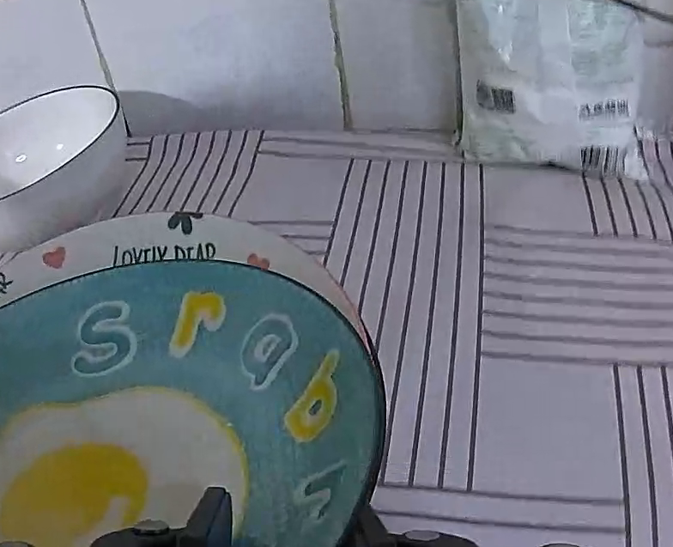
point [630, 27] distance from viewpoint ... 273 mm
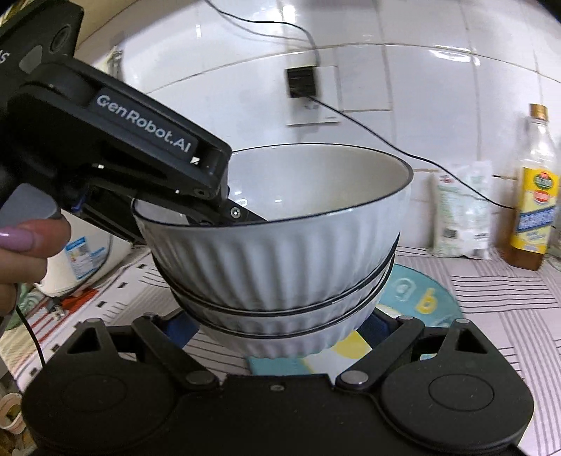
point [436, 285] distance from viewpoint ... 230 mm
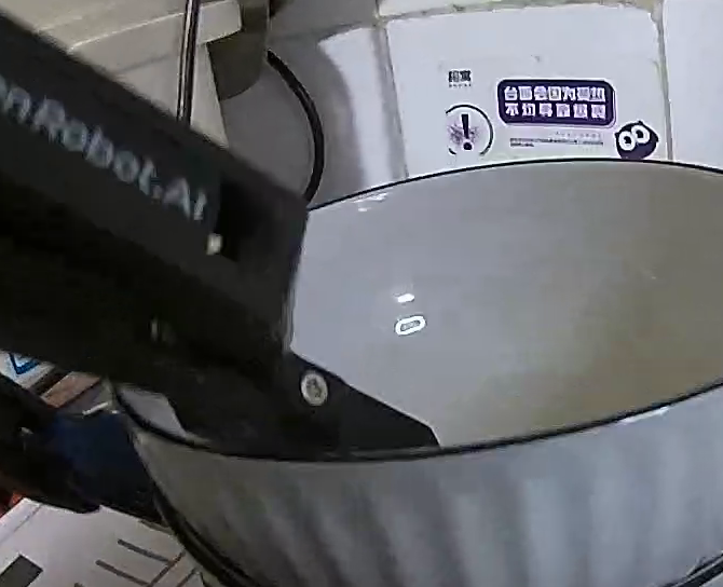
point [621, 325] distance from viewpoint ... 151 mm
